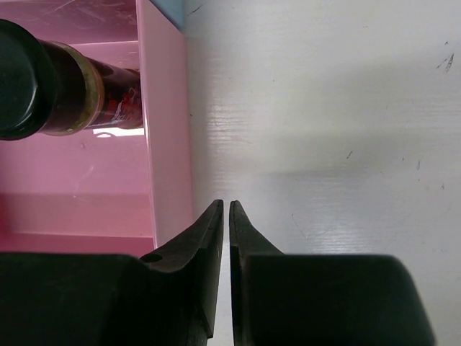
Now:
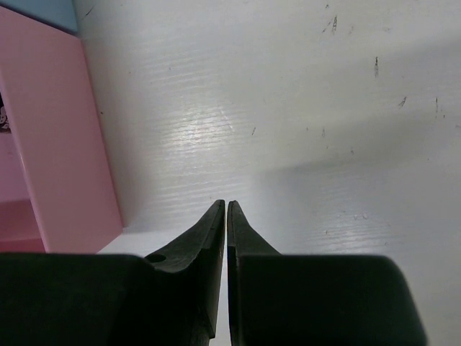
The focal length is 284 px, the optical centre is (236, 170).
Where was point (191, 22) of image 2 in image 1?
[304, 37]
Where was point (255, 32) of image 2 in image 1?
[368, 57]
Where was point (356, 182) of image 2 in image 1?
[439, 216]
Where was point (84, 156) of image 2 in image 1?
[179, 159]
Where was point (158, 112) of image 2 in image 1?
[253, 122]
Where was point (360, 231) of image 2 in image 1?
[434, 263]
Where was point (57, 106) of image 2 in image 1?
[169, 106]
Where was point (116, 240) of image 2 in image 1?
hidden
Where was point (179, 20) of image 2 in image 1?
[293, 33]
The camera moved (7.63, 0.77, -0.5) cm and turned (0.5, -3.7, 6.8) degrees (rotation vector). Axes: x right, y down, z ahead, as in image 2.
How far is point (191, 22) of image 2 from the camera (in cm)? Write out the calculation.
Match in image 1: (304, 37)
Lens distortion: small
With the camera's turn undone = (304, 37) rotated by (-0.5, 3.7, -6.8) degrees = (307, 30)
Shift in x = 307 - 191 = 116 px
Pixels from centre = 307 - 236 = 71 px
Depth = (focal length * move right - pixels from centre * move ahead) / shift = (284 * 7.63 - 71 * (-0.5)) / 116 = (2166.92 - (-35.5)) / 116 = 2202.42 / 116 = 19.0 cm
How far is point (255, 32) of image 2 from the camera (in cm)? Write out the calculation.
Match in image 1: (368, 57)
Lens distortion: small
With the camera's turn undone = (368, 57) rotated by (-0.5, 3.7, -6.8) degrees = (376, 40)
Shift in x = 376 - 255 = 121 px
Pixels from centre = 376 - 236 = 140 px
Depth = (focal length * move right - pixels from centre * move ahead) / shift = (284 * 7.63 - 140 * (-0.5)) / 121 = (2166.92 - (-70)) / 121 = 2236.92 / 121 = 18.5 cm
